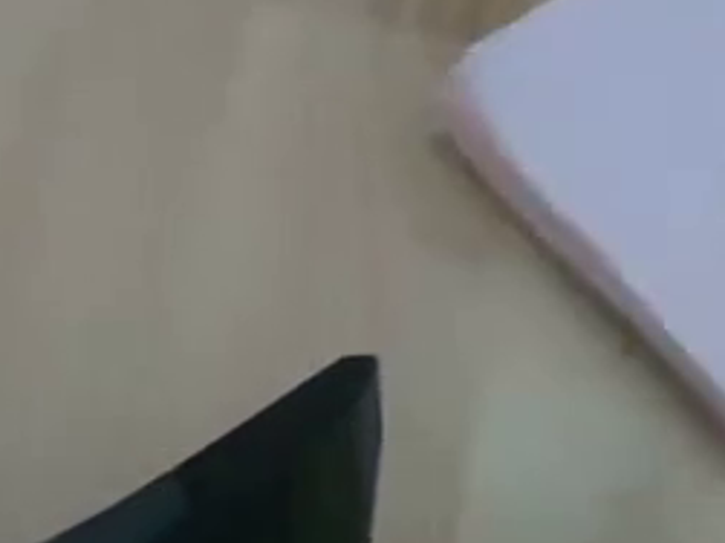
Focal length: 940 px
From the lens, the spot at (660, 244) is about 13 centimeters away.
Seen from the camera, the spot at (148, 350) lies at a depth of 14 centimeters.
Of the spot at (281, 532) and the spot at (307, 261), nearest the camera position is the spot at (281, 532).
The spot at (660, 244) and the spot at (148, 350) sit about 7 centimeters from each other.
The distance from the camera to the spot at (504, 509) is 13 centimeters.
